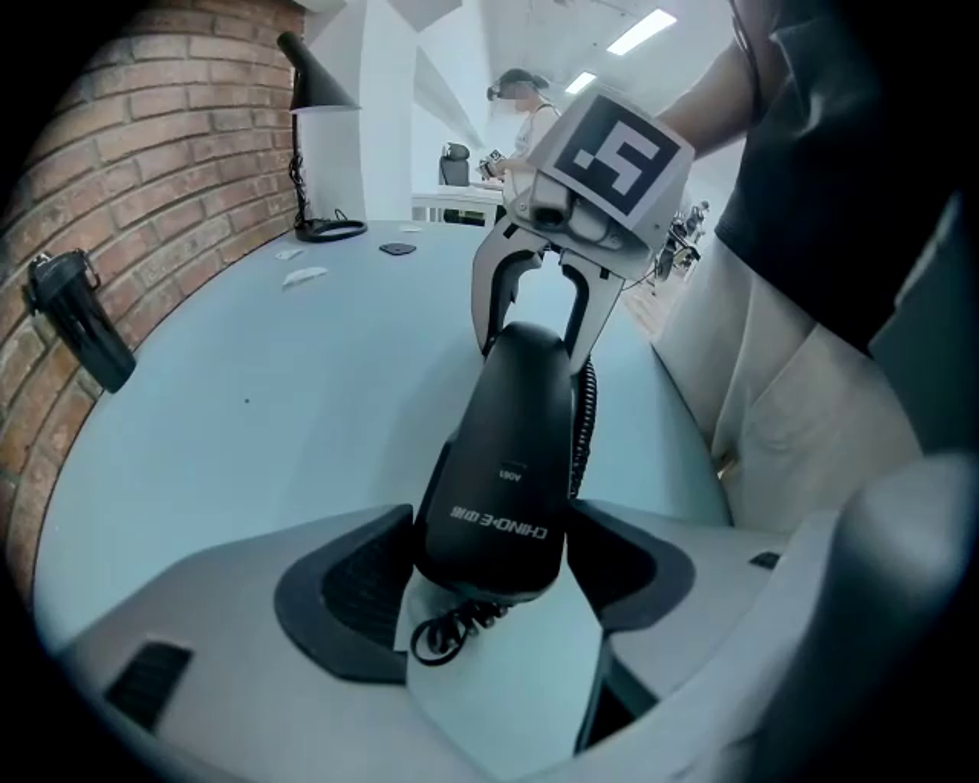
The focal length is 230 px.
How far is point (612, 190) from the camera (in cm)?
9.9
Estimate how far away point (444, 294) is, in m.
0.275
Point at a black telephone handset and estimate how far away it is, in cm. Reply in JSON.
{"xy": [513, 442], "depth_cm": 10.5}
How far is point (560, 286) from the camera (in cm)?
34.4
